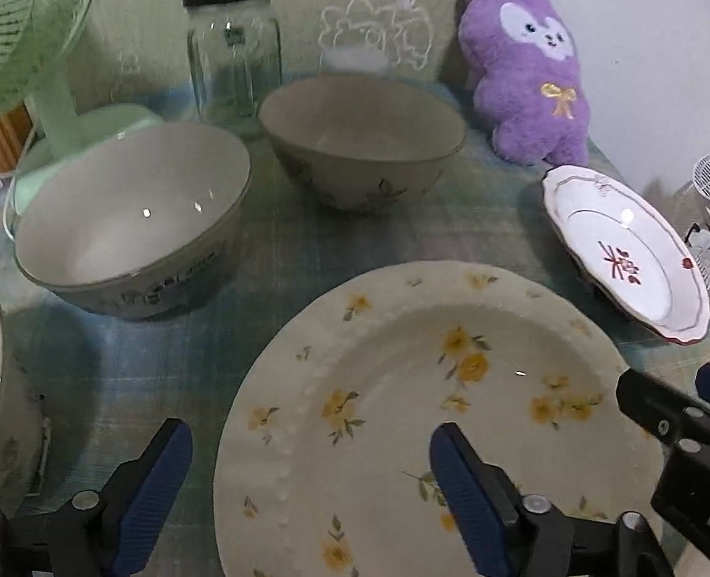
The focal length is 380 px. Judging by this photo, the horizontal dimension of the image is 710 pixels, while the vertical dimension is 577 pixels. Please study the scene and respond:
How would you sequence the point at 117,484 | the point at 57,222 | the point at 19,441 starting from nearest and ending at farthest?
1. the point at 117,484
2. the point at 19,441
3. the point at 57,222

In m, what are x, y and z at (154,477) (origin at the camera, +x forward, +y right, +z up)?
(0.074, -0.048, -0.045)

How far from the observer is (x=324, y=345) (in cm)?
15.3

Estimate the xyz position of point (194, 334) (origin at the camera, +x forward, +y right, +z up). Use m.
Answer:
(0.185, -0.084, -0.024)

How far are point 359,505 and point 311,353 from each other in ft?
0.213

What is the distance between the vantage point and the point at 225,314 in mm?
195

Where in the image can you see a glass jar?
(235, 59)

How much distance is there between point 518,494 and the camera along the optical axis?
0.242 feet

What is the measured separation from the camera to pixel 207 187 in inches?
7.44

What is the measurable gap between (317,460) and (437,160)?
6.03 inches

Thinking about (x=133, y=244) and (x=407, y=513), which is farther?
(x=133, y=244)

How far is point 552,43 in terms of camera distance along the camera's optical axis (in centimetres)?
27.5

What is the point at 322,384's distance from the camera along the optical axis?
0.477ft

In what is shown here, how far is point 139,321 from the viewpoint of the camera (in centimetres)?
18.7

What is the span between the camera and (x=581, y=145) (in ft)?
1.035

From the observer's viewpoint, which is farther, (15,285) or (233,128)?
(233,128)

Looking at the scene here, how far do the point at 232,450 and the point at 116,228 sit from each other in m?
0.150

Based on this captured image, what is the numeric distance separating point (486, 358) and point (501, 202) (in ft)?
0.506
